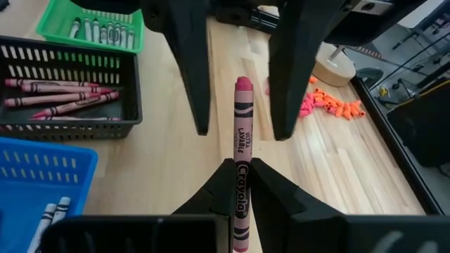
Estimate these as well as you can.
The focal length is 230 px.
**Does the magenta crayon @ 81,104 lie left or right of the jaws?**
Looks like left.

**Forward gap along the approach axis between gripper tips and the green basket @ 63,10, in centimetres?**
Roughly 25 centimetres ahead of the tips.

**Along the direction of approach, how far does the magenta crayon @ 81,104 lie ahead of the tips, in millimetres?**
Around 169 millimetres forward.

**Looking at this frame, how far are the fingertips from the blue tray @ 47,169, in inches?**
I'd put it at 8 inches.

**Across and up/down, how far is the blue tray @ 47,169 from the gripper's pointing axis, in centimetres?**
Shift 17 centimetres to the left and 5 centimetres down.

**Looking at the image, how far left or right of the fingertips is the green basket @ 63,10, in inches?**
Estimate: 9 inches to the left.

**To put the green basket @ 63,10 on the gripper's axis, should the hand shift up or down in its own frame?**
You'd move up.

